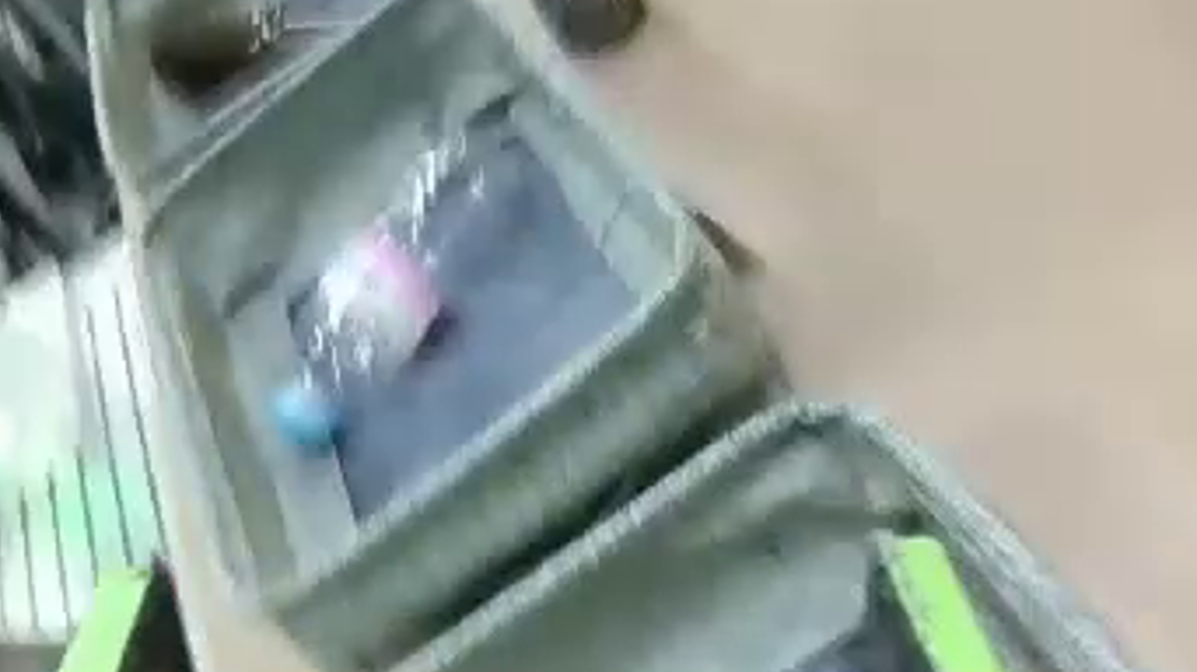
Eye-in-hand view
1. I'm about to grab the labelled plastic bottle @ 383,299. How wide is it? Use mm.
59 mm
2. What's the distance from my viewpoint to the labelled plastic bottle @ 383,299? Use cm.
59.2 cm
